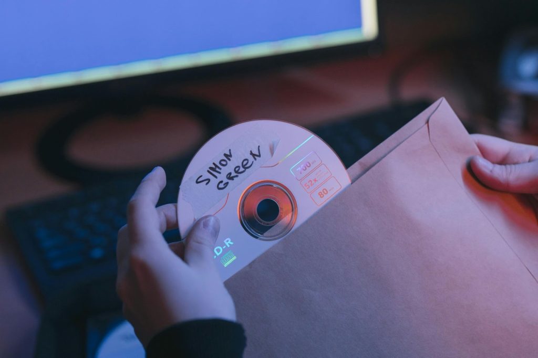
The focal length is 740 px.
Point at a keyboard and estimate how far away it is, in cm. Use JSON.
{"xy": [99, 210], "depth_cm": 66.2}
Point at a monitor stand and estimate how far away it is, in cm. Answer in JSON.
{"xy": [120, 109], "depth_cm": 80.3}
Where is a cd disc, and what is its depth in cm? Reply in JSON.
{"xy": [258, 187], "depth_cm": 54.0}
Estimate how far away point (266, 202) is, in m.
0.545
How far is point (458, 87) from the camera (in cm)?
88.0
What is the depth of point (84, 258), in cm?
62.1
